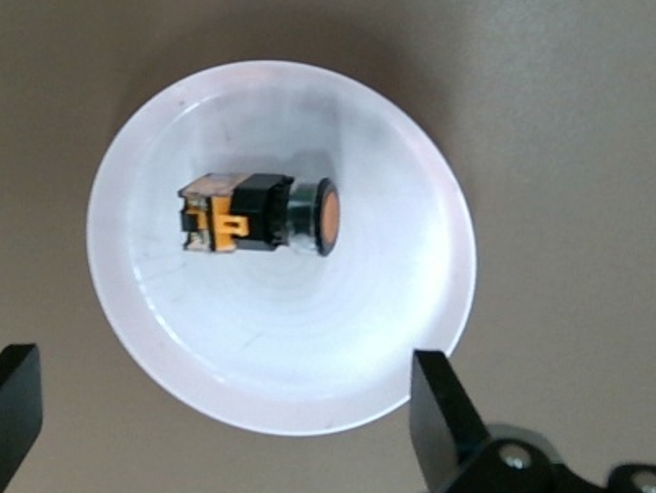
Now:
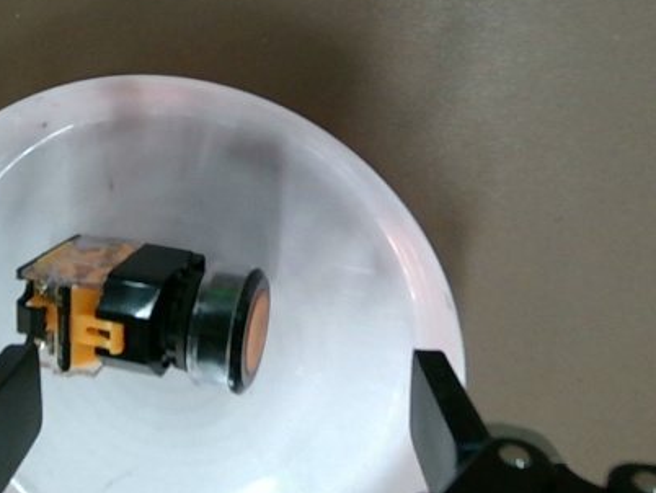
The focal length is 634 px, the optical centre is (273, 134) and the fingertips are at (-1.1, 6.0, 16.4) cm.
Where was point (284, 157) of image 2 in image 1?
[339, 106]
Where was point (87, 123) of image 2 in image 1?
[208, 99]
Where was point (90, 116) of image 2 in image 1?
[210, 94]
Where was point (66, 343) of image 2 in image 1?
[212, 233]
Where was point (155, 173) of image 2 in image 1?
[256, 127]
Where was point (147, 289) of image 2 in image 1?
[258, 195]
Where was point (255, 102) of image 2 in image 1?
[317, 71]
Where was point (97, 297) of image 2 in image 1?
[228, 203]
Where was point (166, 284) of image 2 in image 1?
[269, 191]
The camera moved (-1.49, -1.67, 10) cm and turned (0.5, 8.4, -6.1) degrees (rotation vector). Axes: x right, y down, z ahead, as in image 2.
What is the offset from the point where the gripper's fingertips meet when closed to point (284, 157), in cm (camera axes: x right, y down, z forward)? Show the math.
Same point in image 1: (339, 106)
Lens distortion: small
Corrected for the turn = (339, 106) rotated by (-0.5, -8.4, 6.1) degrees = (248, 114)
Shift in y = 114 - 157 = -43 px
Pixels from centre = 114 - 134 = -20 px
Depth = (focal length · move down - pixels from centre · move ahead) / shift = (634 · (-1.67) - (-20) · 10) / (-43) = (-1058.78 - (-200)) / (-43) = -858.78 / (-43) = 20.0 cm
Right of the camera = (x - centre x) · depth / focal length = (284 - 273) · 20.0 / 634 = 0.3 cm
Down from the camera = (y - centre y) · depth / focal length = (157 - 134) · 20.0 / 634 = 0.7 cm
Offset = (right, down, depth) - fingertips = (0.3, 0.7, 20.0) - (-1.1, 6.0, 16.4) = (1.4, -5.3, 3.6) cm
Would the fingertips close on that exact spot? no
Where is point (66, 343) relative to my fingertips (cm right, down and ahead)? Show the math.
Same point in image 1: (212, 233)
Lens distortion: small
Corrected for the turn = (212, 233) rotated by (-0.5, -8.4, 6.1) degrees = (105, 229)
Shift in y = 229 - 343 = -114 px
Pixels from centre = 229 - 134 = 95 px
Depth = (focal length · move down - pixels from centre · move ahead) / shift = (634 · (-1.67) - 95 · 10) / (-114) = (-1058.78 - 950) / (-114) = -2008.78 / (-114) = 17.6 cm
Right of the camera = (x - centre x) · depth / focal length = (66 - 273) · 17.6 / 634 = -5.7 cm
Down from the camera = (y - centre y) · depth / focal length = (343 - 134) · 17.6 / 634 = 5.8 cm
Offset = (right, down, depth) - fingertips = (-5.7, 5.8, 17.6) - (-1.1, 6.0, 16.4) = (-4.6, -0.2, 1.2) cm
Would the fingertips close on that exact spot? maybe
